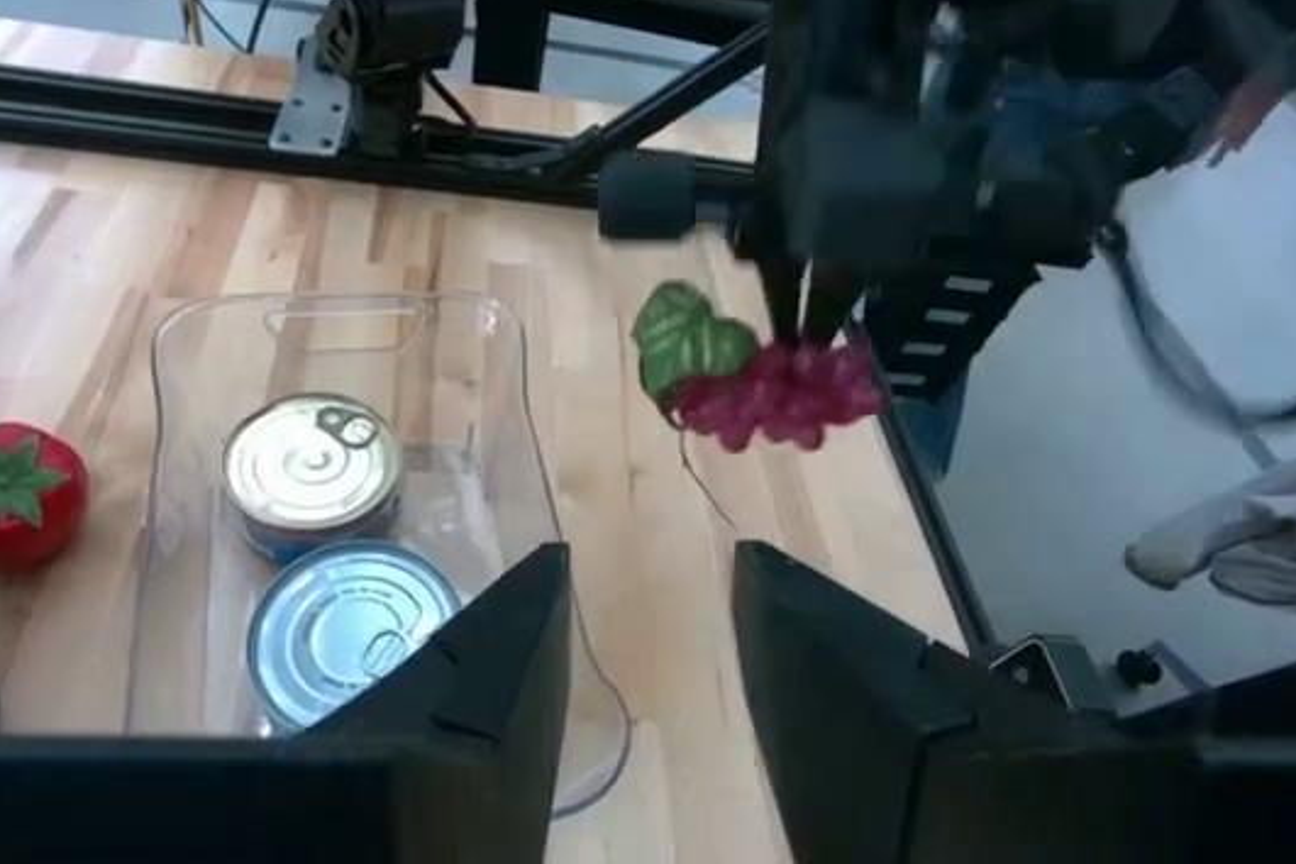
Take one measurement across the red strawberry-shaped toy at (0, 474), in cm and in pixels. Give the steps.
Real span ≈ 6.4 cm
Edge pixels: (0, 423), (0, 565)
Span in the image = 565 - 423 = 142 px
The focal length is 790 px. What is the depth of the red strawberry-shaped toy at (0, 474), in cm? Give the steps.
Distance = focal length × real span / span in the image = 790 × 6.4 / 142 = 35.6 cm
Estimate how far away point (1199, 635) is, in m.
1.556
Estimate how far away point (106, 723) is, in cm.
34.1
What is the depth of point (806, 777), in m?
0.081
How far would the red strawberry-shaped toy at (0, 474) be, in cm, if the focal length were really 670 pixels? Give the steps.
Distance = focal length × real span / span in the image = 670 × 6.4 / 142 = 30.2 cm
